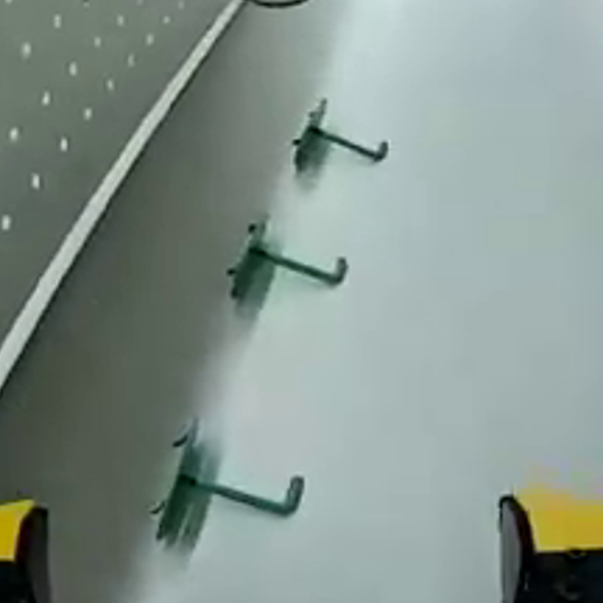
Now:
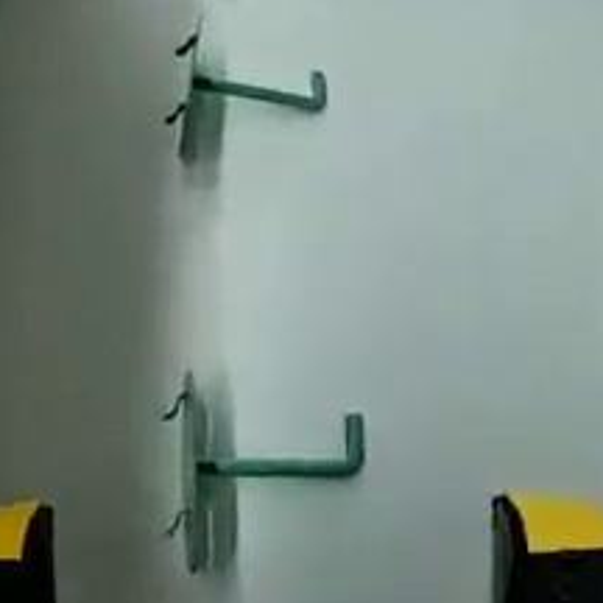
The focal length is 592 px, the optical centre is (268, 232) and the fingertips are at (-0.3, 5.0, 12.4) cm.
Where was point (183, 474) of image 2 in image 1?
[173, 480]
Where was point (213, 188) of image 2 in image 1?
[252, 325]
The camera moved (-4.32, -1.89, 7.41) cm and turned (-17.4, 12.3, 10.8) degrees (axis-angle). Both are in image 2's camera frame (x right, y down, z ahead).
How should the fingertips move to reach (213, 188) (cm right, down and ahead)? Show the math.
Match in image 1: (252, 325)
Lens distortion: small
Corrected for the turn = (252, 325) rotated by (17.4, -12.3, -10.8) degrees = (123, 158)
Shift in x = 123 − 213 = -90 px
Pixels from centre = 123 − 268 = -145 px
Depth = (focal length × move right − pixels from centre × move ahead) ÷ shift = (592 × (-4.32) − (-145) × 7.41) ÷ (-90) = (-2557.44 − (-1074.45)) ÷ (-90) = -1482.99 ÷ (-90) = 16.5 cm
Right of the camera = (x − centre x) × depth ÷ focal length = (213 − 268) × 16.5 ÷ 592 = -1.5 cm
Down from the camera = (y − centre y) × depth ÷ focal length = (188 − 232) × 16.5 ÷ 592 = -1.2 cm
Offset = (right, down, depth) − fingertips = (-1.5, -1.2, 16.5) − (-0.3, 5.0, 12.4) = (-1.2, -6.2, 4.1) cm
Between the fingers? no
